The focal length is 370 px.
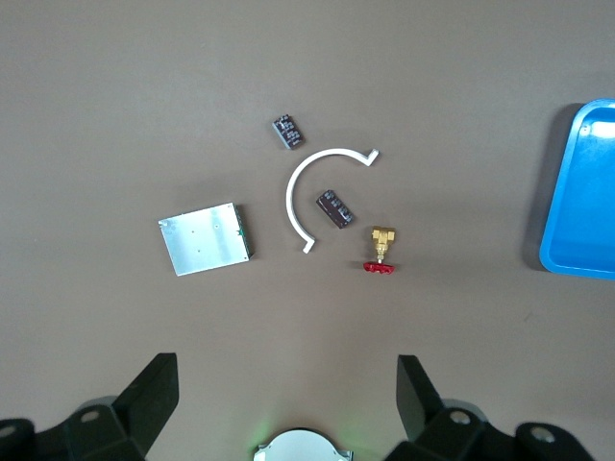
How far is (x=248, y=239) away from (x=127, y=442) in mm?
558

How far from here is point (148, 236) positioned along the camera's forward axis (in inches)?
25.70

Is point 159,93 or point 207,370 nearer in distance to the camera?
point 159,93

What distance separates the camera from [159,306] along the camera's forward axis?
0.682 meters

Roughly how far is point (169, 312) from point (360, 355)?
1.177 ft

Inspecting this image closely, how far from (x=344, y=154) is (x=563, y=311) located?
460 mm

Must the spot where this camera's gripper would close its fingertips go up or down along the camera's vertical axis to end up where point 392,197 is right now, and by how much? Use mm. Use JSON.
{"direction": "up", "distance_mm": 123}

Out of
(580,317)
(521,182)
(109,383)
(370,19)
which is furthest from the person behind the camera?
(109,383)

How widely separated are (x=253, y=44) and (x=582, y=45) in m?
0.487

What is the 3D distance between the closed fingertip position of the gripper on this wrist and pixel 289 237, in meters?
0.476

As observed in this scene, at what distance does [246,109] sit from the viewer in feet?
1.949

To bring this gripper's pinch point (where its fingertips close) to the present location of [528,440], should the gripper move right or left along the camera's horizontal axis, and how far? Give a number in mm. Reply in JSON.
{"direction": "right", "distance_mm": 65}

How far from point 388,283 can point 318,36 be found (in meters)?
0.413

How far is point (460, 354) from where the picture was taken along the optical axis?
0.661m

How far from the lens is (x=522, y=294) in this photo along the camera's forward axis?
2.061ft

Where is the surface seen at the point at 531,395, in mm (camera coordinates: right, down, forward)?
(401, 291, 668)

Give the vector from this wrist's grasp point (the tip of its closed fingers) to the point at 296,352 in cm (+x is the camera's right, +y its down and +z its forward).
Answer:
(-1.6, 15.5, 51.9)

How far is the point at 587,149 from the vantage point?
567 millimetres

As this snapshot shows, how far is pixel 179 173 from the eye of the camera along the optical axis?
2.049 feet

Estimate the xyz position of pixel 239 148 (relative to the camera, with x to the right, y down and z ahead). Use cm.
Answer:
(-11.6, -14.1, 60.8)

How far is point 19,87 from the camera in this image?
2.004ft

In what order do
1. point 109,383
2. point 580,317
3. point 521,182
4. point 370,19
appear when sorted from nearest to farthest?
point 370,19 < point 521,182 < point 580,317 < point 109,383

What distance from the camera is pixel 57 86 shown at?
606mm

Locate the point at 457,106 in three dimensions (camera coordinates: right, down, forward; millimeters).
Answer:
(227, -198, 570)

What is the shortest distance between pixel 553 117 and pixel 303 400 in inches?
25.25
